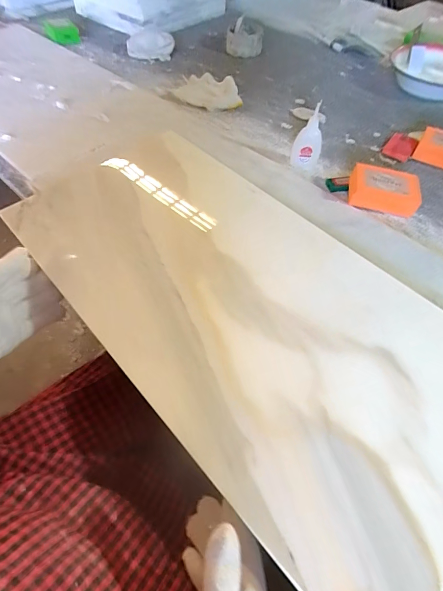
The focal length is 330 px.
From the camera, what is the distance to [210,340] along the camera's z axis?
35.5cm

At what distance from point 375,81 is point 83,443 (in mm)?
850

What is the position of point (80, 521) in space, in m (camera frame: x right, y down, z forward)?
(-0.136, 0.218, 0.322)

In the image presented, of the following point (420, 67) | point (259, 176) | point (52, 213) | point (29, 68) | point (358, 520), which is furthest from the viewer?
point (29, 68)

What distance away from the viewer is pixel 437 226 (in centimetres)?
47.6

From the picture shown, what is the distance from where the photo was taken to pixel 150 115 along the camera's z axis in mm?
588

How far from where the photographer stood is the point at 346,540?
25.7 centimetres

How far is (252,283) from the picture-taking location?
0.379 m

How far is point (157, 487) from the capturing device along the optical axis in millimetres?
414

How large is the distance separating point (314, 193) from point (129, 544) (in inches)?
19.03

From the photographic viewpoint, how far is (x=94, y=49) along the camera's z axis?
2.570 feet

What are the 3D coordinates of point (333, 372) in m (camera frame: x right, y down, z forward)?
(0.112, 0.077, 0.331)

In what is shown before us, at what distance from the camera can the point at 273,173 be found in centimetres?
52.0

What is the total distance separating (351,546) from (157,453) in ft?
0.819

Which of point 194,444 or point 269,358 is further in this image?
point 269,358

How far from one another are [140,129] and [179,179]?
0.144 meters

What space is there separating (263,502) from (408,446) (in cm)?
13.8

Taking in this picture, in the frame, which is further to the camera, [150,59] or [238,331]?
[150,59]

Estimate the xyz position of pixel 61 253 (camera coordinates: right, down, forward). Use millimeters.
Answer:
(-199, -53, 417)

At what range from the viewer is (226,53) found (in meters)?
0.733

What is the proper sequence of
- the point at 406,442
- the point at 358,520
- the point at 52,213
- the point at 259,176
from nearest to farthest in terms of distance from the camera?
the point at 358,520 → the point at 406,442 → the point at 52,213 → the point at 259,176

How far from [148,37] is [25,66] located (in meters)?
0.277

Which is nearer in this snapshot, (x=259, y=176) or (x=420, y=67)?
(x=259, y=176)
